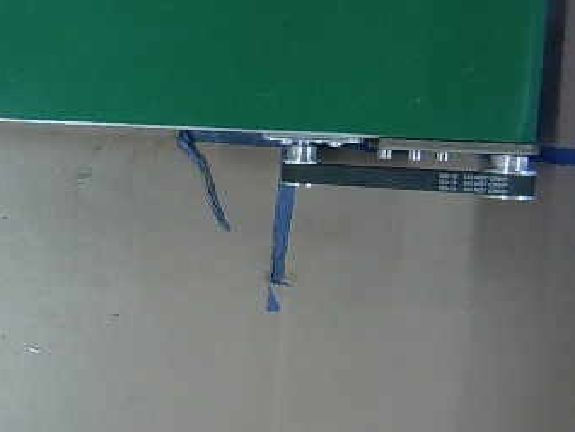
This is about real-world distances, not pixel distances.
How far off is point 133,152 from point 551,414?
11.57 inches

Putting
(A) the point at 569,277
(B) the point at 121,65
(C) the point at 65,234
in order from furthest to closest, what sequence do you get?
(A) the point at 569,277 > (C) the point at 65,234 > (B) the point at 121,65

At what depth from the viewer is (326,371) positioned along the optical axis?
0.476 m

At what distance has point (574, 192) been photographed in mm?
480

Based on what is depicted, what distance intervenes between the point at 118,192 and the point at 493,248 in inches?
8.74

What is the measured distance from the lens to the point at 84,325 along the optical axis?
45.7cm

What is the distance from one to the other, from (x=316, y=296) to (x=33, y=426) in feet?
0.612

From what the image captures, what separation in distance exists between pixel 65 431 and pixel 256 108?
230 mm

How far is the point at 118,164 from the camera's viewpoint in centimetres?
44.9

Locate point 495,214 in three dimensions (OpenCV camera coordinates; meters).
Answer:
(0.120, -0.001, 0.476)

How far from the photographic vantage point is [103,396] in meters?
0.463

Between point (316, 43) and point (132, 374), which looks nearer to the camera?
point (316, 43)

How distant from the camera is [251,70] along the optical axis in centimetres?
38.1

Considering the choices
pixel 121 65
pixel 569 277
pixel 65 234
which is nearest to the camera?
pixel 121 65

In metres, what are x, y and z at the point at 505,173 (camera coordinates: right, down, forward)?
(0.106, -0.021, 0.402)

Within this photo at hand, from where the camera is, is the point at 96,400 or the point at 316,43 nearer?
the point at 316,43

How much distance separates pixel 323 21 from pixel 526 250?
193mm

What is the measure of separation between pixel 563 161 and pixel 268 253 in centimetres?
17.9

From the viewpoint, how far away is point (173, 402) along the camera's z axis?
18.41 inches

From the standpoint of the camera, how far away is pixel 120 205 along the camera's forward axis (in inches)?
17.78

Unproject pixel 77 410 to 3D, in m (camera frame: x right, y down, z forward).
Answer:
(-0.125, 0.117, 0.462)

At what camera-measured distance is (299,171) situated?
1.368ft

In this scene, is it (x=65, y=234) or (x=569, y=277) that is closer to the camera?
(x=65, y=234)
